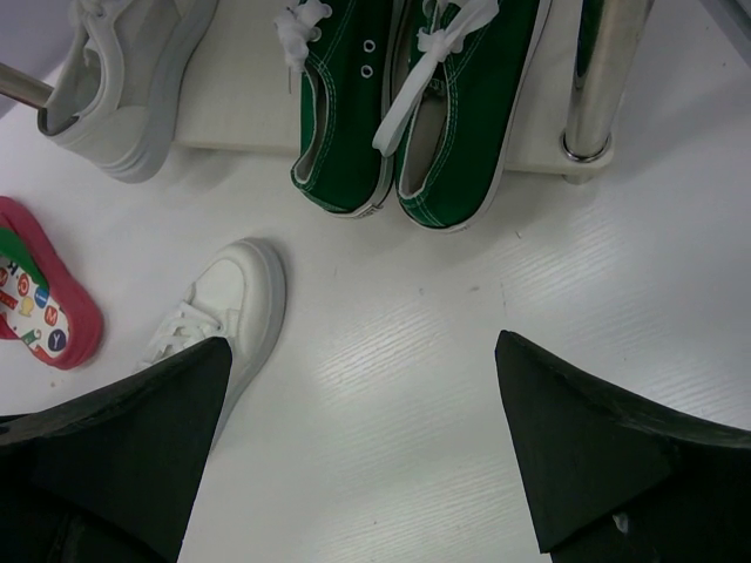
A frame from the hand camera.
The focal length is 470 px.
Would the fingertips move past the green sneaker near [447, 123] with the gripper advancing 69 millimeters? (Y/N)
N
If the green sneaker near [447, 123] moves right, does it get farther from the gripper? (Y/N)
Y
Compared to the white sneaker near [110, 110], is the green sneaker near [447, 123] more to the left or to the right in this photo?
right
